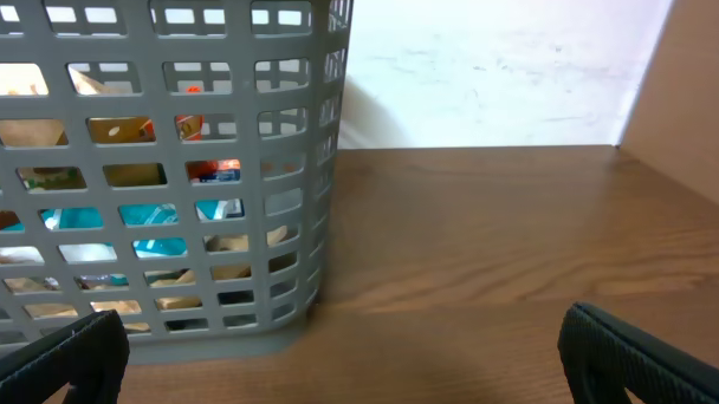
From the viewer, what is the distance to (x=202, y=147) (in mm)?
174

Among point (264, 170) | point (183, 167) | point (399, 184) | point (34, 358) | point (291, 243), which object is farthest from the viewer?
point (399, 184)

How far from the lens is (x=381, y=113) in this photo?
0.608 m

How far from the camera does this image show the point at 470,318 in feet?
1.071

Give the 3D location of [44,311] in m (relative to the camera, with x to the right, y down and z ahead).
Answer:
(-0.191, 0.066, 0.228)

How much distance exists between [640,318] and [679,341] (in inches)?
1.14

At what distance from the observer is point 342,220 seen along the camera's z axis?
45.0 cm

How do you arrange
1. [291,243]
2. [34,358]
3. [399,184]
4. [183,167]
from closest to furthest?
[34,358] < [183,167] < [291,243] < [399,184]

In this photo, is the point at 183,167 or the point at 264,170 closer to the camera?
the point at 183,167

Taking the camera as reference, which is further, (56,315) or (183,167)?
(56,315)

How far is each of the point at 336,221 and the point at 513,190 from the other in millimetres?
254

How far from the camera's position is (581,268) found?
1.272ft

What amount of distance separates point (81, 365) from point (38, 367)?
1.2cm

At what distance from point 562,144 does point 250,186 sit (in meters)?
0.642

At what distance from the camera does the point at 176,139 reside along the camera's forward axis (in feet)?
0.557

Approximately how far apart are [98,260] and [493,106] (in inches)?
23.02

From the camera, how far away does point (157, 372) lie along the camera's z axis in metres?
0.270

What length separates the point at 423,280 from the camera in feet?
1.199

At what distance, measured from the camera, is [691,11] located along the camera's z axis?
55.3cm

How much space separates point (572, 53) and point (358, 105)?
343 millimetres

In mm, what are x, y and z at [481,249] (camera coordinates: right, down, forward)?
(130, 51, 411)

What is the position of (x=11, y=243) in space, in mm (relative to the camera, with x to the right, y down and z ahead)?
(-175, 21, 188)

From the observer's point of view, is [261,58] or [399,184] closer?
[261,58]
